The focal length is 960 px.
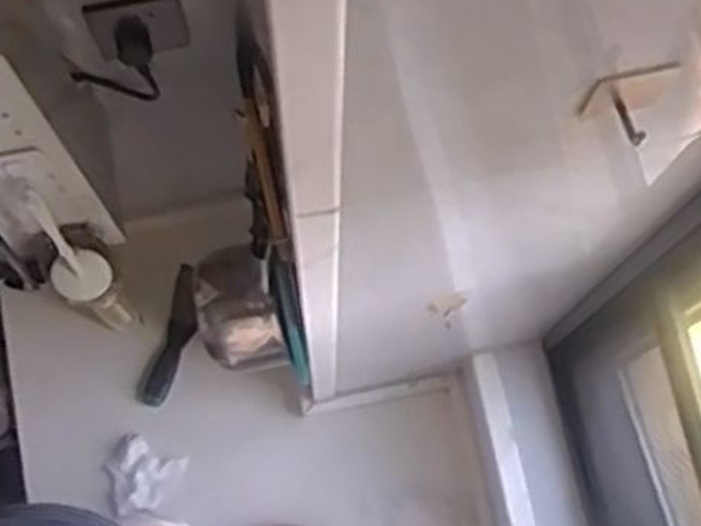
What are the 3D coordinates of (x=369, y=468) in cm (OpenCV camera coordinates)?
(2.6, 28.6, 131.4)

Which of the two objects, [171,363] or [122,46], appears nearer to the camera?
[122,46]

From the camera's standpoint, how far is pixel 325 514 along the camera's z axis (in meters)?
1.315

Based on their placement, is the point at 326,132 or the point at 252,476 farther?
the point at 252,476

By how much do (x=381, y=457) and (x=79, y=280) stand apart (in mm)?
558

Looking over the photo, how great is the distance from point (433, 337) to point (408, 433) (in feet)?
0.623

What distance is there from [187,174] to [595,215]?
0.623 metres

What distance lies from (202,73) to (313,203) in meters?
0.519

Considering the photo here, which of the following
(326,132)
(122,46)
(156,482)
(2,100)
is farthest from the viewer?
(156,482)

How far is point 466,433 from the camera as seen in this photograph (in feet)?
4.253

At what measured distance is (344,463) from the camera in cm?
131.7

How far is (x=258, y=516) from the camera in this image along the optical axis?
51.59 inches

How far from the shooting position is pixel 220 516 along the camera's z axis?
130.4 centimetres

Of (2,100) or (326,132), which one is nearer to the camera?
(326,132)

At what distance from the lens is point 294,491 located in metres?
1.317

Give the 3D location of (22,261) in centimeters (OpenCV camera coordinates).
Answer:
(-33.0, -0.1, 95.2)

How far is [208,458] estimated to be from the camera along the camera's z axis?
1.310 meters

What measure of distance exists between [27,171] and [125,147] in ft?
1.009

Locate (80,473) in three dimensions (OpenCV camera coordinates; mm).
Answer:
(-373, 290, 1289)

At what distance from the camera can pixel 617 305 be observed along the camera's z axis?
952mm

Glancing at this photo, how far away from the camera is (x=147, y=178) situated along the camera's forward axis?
1.165 metres

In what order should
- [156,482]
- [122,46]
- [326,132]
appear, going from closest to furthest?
[326,132] < [122,46] < [156,482]

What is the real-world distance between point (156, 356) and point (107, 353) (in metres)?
0.072
